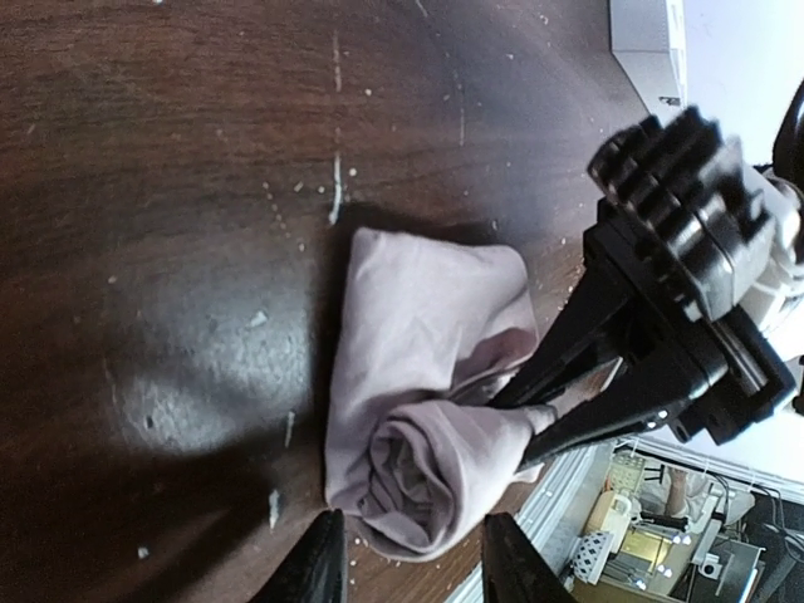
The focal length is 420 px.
### Shift needed to aim at the underwear seen at <427, 315>, excluding any forward motion? No need to be exact.
2mm to the right and 37mm up

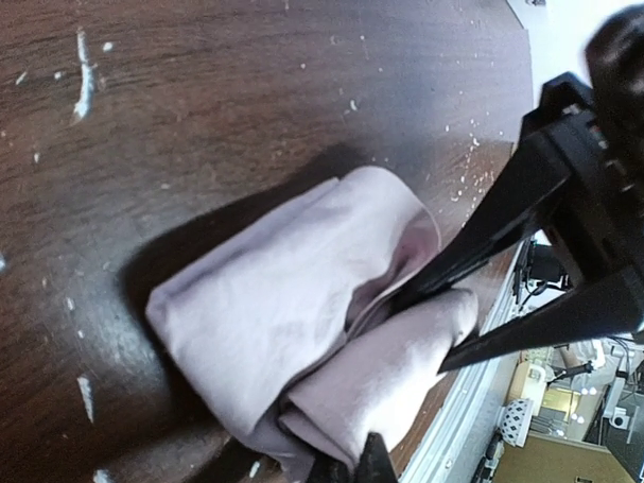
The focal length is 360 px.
### Shift needed to aim at the underwear seen at <276, 308>, excluding any forward motion? No need to be exact.
18mm to the left and 44mm up

